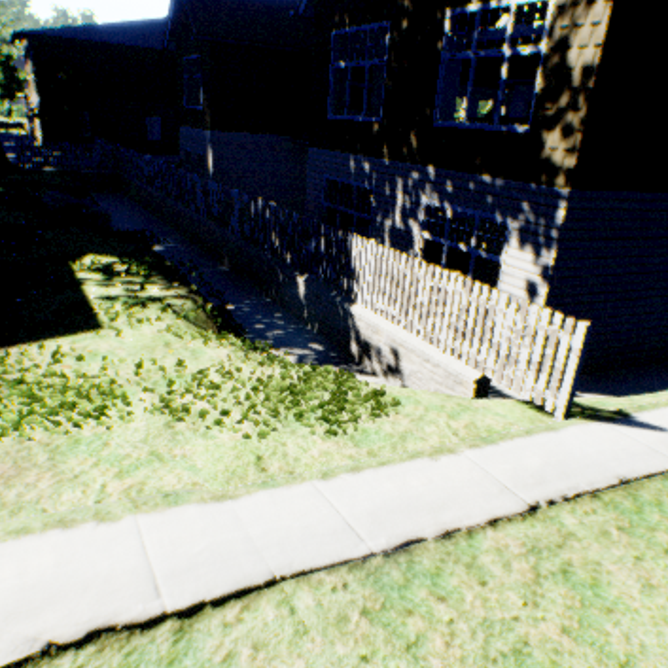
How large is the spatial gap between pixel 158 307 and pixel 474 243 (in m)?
6.32

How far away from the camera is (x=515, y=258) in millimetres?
11566

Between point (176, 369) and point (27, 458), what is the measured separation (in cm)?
264

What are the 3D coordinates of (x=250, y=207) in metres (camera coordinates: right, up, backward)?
(-2.21, 3.27, -16.78)

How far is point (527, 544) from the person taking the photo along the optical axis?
498 centimetres

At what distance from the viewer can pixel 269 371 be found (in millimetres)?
8762

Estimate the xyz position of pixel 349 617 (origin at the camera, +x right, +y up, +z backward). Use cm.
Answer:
(11, -200, -403)

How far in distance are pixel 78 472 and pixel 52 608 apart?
197 centimetres

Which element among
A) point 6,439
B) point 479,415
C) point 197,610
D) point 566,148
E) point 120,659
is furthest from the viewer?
point 566,148

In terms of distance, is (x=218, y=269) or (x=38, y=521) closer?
(x=38, y=521)

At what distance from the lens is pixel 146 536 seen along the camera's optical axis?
4732 mm

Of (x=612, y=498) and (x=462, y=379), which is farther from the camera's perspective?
(x=462, y=379)

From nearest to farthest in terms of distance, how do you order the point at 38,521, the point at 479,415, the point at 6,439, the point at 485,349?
the point at 38,521 < the point at 6,439 < the point at 479,415 < the point at 485,349

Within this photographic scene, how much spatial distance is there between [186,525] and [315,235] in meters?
9.32

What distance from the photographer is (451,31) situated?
42.9 feet

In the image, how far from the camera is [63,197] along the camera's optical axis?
21.6m

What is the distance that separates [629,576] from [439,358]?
5.22 m

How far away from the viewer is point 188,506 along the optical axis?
17.0 feet

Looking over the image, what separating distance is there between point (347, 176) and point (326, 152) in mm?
1432

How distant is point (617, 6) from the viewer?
9701mm

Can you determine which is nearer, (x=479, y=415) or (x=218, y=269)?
(x=479, y=415)

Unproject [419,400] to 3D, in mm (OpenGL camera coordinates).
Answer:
(1172, -941, -8251)

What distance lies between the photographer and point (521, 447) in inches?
263
